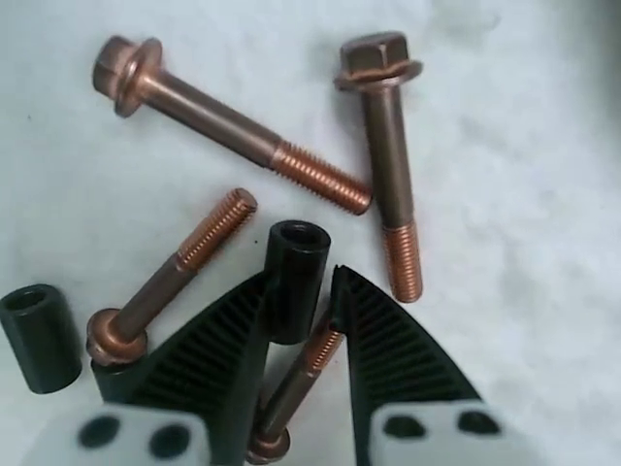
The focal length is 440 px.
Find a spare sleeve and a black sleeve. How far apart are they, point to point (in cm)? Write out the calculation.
Spare sleeve: at (39, 334), depth ≈ 15.1 cm
Black sleeve: at (294, 290), depth ≈ 12.3 cm
Offset in the image plane ≈ 9.0 cm
Depth offset = 15.1 - 12.3 = 2.8 cm
Distance = √(offset in the image plane² + depth offset²) = √(9.0² + 2.8²) = 9.4 cm
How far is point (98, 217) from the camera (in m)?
0.144
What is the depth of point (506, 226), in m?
0.131
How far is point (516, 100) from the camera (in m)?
0.116
